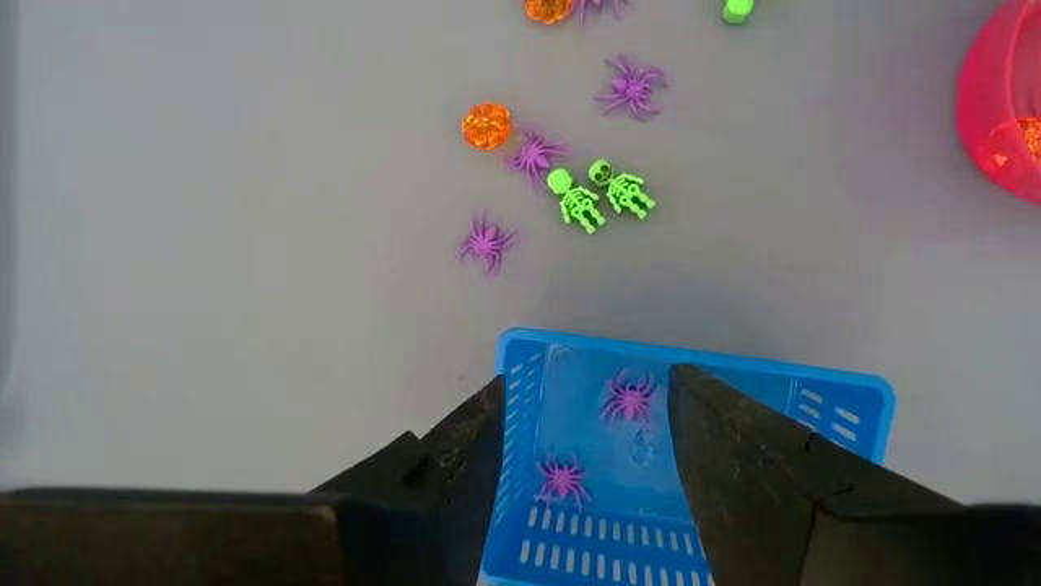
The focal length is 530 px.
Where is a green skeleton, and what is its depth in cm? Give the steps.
Position in the image: (627, 196)
Endpoints: (601, 160), (645, 215)
Span in pixels = √((645 - 601)² + (215 - 160)²) = 70 px
Real span ≈ 3.3 cm
Distance from the camera = focal length · real span / span in pixels = 530 · 3.3 / 70 = 25.0 cm
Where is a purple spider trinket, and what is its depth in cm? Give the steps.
Position in the image: (529, 161)
Endpoints: (526, 175), (545, 137)
Span in pixels = √((545 - 526)² + (175 - 137)²) = 42 px
Real span ≈ 2.1 cm
Distance from the camera = focal length · real span / span in pixels = 530 · 2.1 / 42 = 26.5 cm
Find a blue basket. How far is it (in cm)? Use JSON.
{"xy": [615, 537], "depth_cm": 25.6}
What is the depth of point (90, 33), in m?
0.282
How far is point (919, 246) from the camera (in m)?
0.241
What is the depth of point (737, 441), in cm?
7.5
